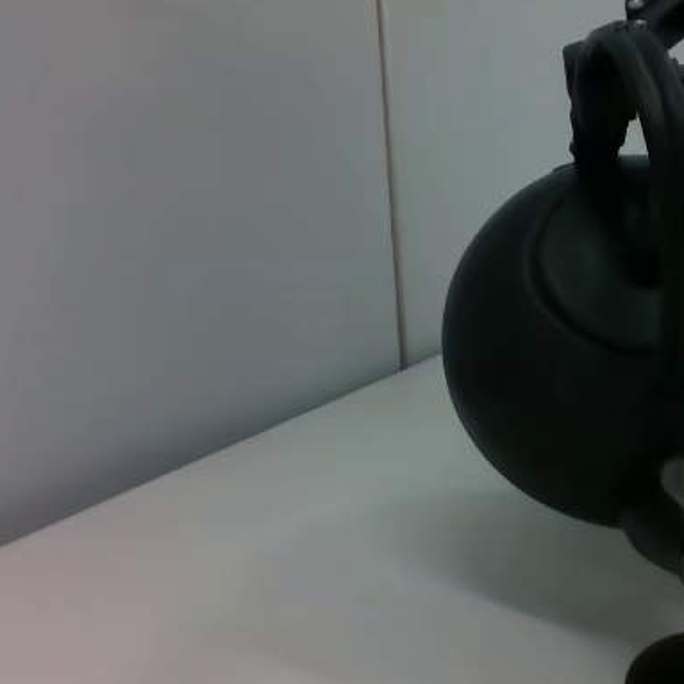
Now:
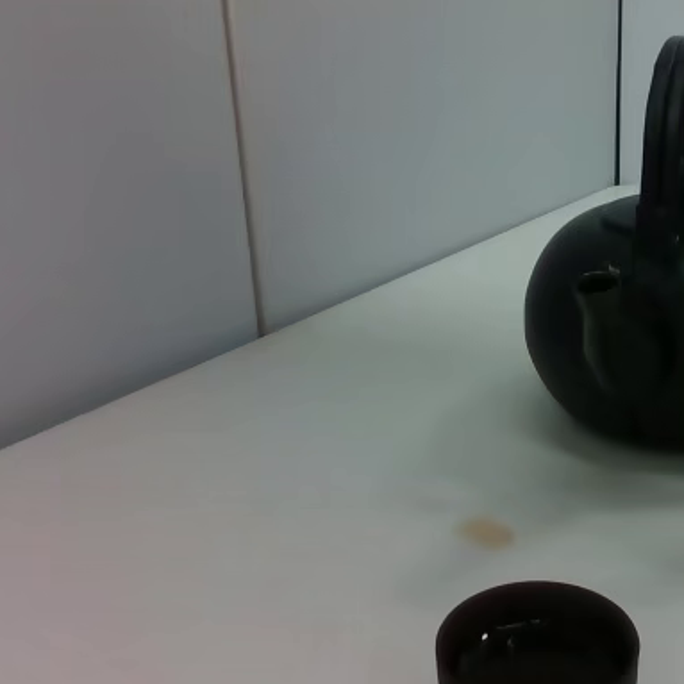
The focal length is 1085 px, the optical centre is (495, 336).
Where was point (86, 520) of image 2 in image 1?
[251, 547]
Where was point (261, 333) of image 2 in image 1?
[403, 365]
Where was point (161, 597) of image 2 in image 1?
[330, 627]
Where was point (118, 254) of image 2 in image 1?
[276, 287]
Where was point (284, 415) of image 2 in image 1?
[433, 448]
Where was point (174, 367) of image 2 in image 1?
[322, 397]
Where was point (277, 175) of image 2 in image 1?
[423, 211]
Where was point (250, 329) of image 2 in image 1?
[393, 360]
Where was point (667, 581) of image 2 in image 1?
out of view
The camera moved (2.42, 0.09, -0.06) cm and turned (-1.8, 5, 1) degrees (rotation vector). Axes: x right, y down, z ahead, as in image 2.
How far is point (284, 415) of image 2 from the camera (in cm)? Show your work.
In image 1: (433, 448)
Lens distortion: small
Corrected for the turn = (433, 448) rotated by (1.8, -5, -1) degrees = (339, 416)
Shift in x = 339 − 284 = 55 px
Pixels from centre = 339 − 495 = -156 px
Depth = (focal length × move right − pixels from centre × move ahead) ÷ shift = (1085 × 2.42 − (-156) × (-0.06)) ÷ 55 = (2625.7 − 9.36) ÷ 55 = 2616.34 ÷ 55 = 47.6 cm
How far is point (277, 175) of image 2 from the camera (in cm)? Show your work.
In image 1: (423, 211)
Lens distortion: small
Corrected for the turn = (423, 211) rotated by (1.8, -5, -1) degrees = (324, 177)
Shift in x = 324 − 277 = 47 px
Pixels from centre = 324 − 495 = -171 px
Depth = (focal length × move right − pixels from centre × move ahead) ÷ shift = (1085 × 2.42 − (-171) × (-0.06)) ÷ 47 = (2625.7 − 10.26) ÷ 47 = 2615.44 ÷ 47 = 55.6 cm
